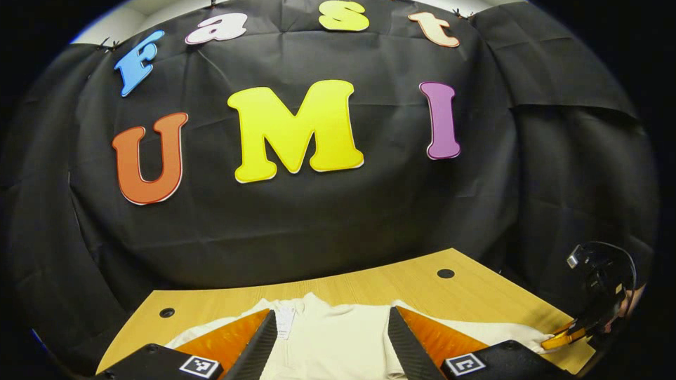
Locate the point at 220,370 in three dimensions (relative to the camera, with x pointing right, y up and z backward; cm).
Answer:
(-4.9, -8.1, -5.3)

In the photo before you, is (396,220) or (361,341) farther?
(396,220)

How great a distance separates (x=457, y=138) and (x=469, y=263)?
463 millimetres

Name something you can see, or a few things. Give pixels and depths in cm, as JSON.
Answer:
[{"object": "small tag", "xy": [286, 317], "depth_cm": 41.7}]

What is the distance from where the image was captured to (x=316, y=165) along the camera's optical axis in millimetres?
586

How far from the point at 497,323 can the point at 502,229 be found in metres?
0.583

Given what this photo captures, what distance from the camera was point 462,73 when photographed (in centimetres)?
64.2

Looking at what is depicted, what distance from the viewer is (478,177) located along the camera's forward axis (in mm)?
704

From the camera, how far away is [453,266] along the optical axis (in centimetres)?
58.1

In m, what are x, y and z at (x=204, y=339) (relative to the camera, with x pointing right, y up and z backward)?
(-0.072, -0.086, -0.077)

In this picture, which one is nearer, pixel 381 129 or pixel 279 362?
pixel 279 362

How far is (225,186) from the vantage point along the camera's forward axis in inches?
21.84

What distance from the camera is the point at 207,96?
0.522 meters

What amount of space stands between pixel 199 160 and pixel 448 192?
76.6 centimetres

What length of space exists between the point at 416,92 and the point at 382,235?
0.521m

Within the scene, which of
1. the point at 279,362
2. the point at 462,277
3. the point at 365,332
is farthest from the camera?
the point at 462,277

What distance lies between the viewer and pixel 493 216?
72.4cm

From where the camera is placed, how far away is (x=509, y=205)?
72.2cm
